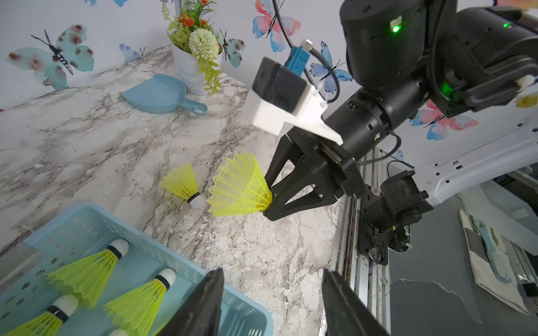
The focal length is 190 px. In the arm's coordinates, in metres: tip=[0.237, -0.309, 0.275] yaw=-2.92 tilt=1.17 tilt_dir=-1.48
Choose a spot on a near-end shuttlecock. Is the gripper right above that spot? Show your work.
Near-end shuttlecock: at (81, 279)
Spot straight below the gripper: (223, 317)
Offset right in the image ≈ -0.183 m
Offset up in the image ≈ 0.031 m
Image right, in the arm's axes = (cos(yaw), sin(yaw)) = (cos(-2.92), sin(-2.92)) = (-0.976, -0.220)
Image up, in the arm's axes = (-sin(yaw), cos(yaw)) = (0.220, -0.976)
Move = offset right · image right + offset up · image up = -0.183 · (-0.976, -0.220) + 0.031 · (0.220, -0.976) = (0.185, 0.010) m
Goal = tip + move = (0.237, -0.309) + (0.185, 0.010) = (0.422, -0.299) m
Length of the move = √(0.185² + 0.010²) = 0.185 m
Lined up (within 0.02 m)? 0.185 ≥ 0.02, so no
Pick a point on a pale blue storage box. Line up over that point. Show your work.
Pale blue storage box: at (83, 230)
Spot straight below the gripper: (223, 317)
Offset right in the image ≈ -0.206 m
Offset up in the image ≈ 0.084 m
Image right, in the arm's axes = (cos(yaw), sin(yaw)) = (cos(-2.92), sin(-2.92)) = (-0.976, -0.220)
Image up, in the arm's axes = (-sin(yaw), cos(yaw)) = (0.220, -0.976)
Move = offset right · image right + offset up · image up = -0.206 · (-0.976, -0.220) + 0.084 · (0.220, -0.976) = (0.220, -0.037) m
Goal = tip + move = (0.237, -0.309) + (0.220, -0.037) = (0.457, -0.346) m
Length of the move = √(0.220² + (-0.037)²) = 0.223 m
Already lined up (within 0.02 m)? 0.223 ≥ 0.02, so no
